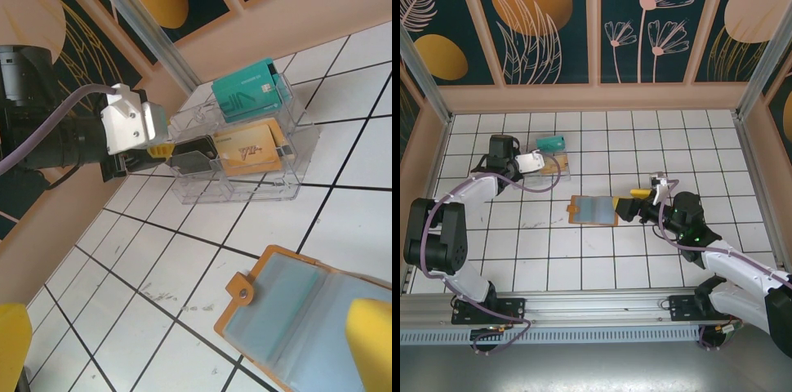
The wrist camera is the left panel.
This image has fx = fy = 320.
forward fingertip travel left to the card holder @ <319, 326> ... 11 centimetres
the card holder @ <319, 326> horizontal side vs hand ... right
